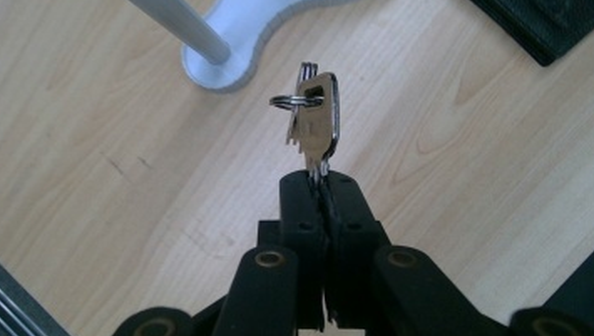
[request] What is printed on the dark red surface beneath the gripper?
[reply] The surface beneath the gripper isn't dark red; it is a light wood colour with a visible grain.
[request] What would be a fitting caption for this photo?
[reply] A black robotic gripper holds a small bunch of keys above a light wood surface.
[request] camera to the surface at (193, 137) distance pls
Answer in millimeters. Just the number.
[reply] 293
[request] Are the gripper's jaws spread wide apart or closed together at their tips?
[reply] The jaws are closed together at their tips.
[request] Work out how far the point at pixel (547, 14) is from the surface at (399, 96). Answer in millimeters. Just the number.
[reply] 102
